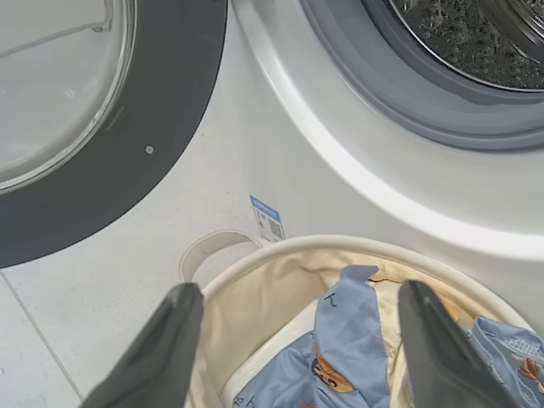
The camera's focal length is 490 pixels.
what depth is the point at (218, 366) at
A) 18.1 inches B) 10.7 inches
A)

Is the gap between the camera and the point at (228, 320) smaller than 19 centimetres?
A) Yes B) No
B)

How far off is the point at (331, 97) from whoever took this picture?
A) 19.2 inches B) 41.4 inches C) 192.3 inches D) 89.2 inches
A)

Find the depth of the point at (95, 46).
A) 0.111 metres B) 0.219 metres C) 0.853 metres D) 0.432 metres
D)

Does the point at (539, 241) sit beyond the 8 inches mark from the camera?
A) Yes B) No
A)

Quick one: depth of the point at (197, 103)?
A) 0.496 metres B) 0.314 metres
A)

